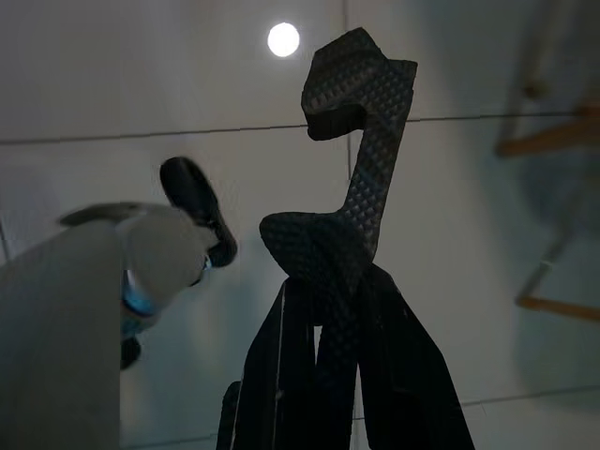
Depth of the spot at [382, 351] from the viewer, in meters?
0.070 meters.
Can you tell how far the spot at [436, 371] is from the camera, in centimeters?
7.0 centimeters.
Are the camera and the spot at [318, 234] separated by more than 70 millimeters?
Yes.
